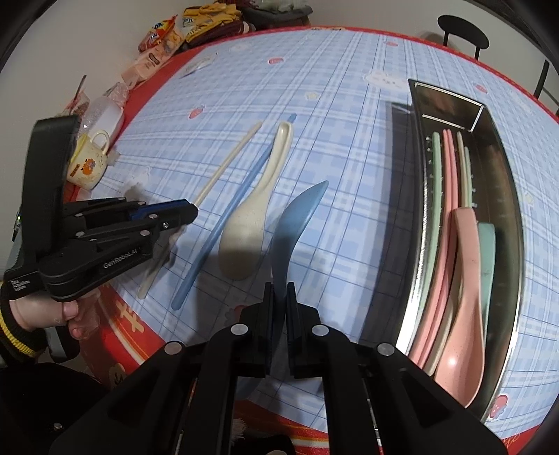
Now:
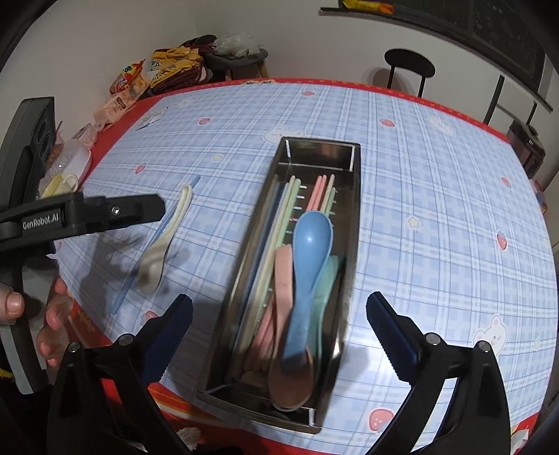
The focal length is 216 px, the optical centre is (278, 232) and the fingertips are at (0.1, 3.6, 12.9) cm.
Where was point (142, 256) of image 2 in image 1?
[222, 222]
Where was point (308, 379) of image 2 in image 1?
[477, 374]
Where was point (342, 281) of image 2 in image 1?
[505, 256]
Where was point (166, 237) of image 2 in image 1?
[263, 193]
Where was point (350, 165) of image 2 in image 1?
[473, 126]
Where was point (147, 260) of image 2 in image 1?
[235, 227]
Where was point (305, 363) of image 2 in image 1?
[478, 355]
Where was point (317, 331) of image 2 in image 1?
[485, 317]
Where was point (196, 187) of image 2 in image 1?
[294, 127]
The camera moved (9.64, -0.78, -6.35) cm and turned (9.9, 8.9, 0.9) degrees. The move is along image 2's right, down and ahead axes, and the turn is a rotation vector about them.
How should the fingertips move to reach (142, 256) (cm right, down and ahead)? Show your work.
In image 1: (222, 222)
Lens distortion: too large to triangulate
Estimated depth ≈ 23.7 cm
Right of the camera ≈ -17.5 cm
Down from the camera ≈ 3.1 cm
From the fingertips = (right, down, depth) - fingertips = (-17.5, 3.1, 23.7) - (0.1, 3.6, 12.9) = (-17.6, -0.5, 10.8) cm
Between the fingers? no
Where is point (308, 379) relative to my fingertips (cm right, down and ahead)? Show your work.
In image 1: (477, 374)
Lens distortion: too large to triangulate
Estimated depth ≈ 13.1 cm
Right of the camera ≈ 2.2 cm
Down from the camera ≈ 10.8 cm
From the fingertips = (right, down, depth) - fingertips = (2.2, 10.8, 13.1) - (0.1, 3.6, 12.9) = (2.1, 7.2, 0.2) cm
Between the fingers? no
